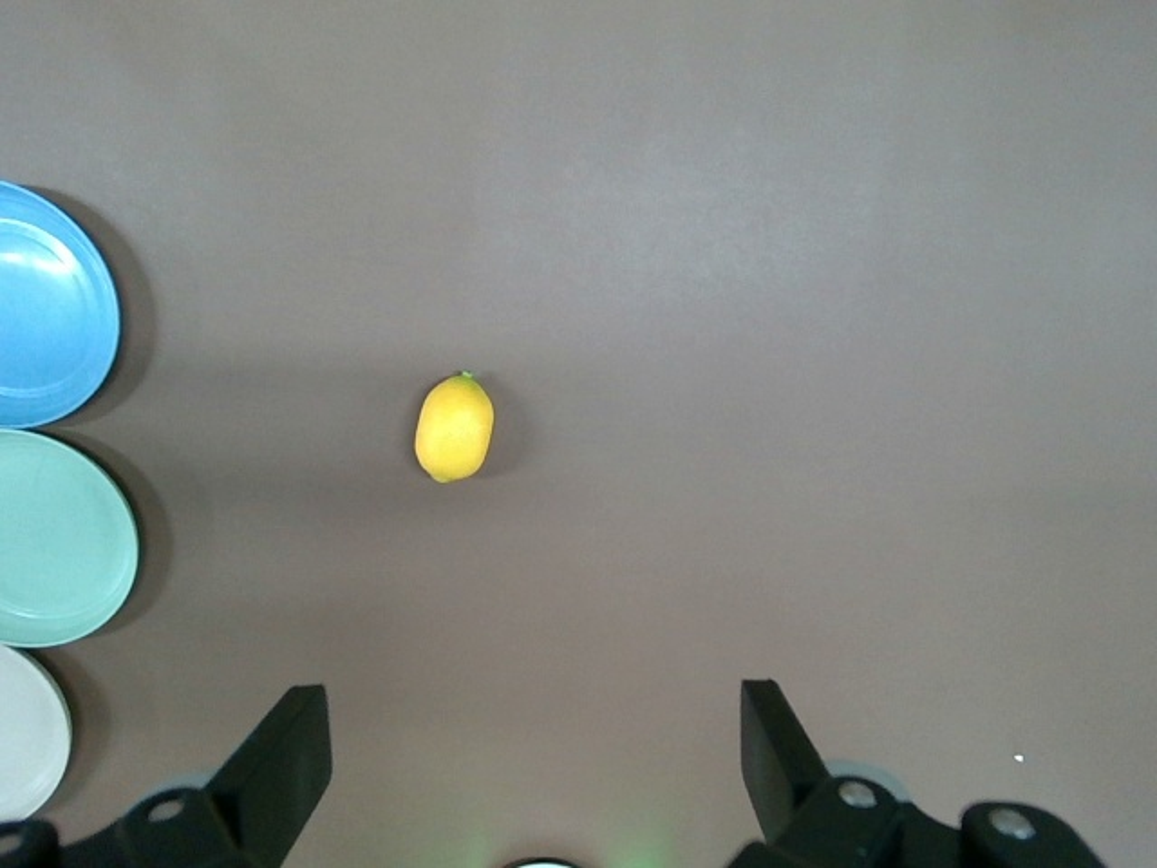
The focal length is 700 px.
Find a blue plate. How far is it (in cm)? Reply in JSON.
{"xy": [58, 293], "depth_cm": 56.3}
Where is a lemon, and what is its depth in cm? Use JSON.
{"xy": [456, 420], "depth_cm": 54.7}
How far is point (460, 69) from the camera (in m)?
0.549
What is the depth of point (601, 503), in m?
0.628
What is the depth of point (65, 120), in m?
0.547
